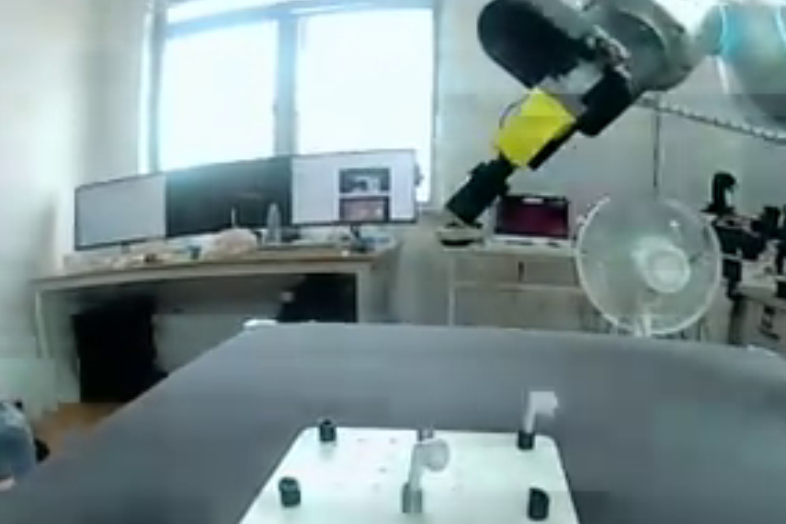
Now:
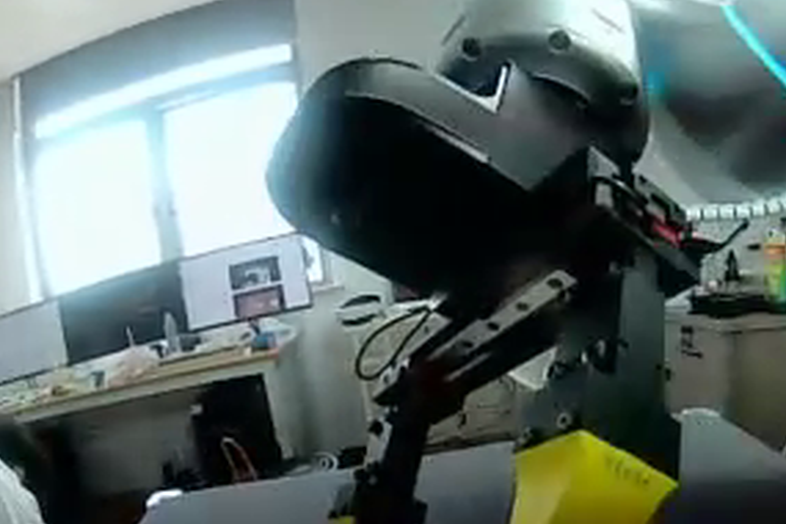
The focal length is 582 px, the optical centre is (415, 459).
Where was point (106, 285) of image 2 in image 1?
[215, 169]
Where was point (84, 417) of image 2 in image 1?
[173, 288]
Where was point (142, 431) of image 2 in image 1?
[227, 312]
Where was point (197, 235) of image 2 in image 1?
[312, 137]
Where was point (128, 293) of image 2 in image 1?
[236, 179]
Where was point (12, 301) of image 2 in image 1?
[119, 171]
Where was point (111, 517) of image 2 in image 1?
hidden
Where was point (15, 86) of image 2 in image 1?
out of view
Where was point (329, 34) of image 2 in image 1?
out of view
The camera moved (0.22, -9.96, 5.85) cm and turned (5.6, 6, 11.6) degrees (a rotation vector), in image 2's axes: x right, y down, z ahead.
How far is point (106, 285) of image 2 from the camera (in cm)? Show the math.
In image 1: (215, 169)
Lens distortion: too large to triangulate
Depth ≈ 234.0 cm
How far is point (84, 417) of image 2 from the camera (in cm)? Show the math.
In image 1: (173, 288)
Lens distortion: too large to triangulate
Depth ≈ 277.0 cm
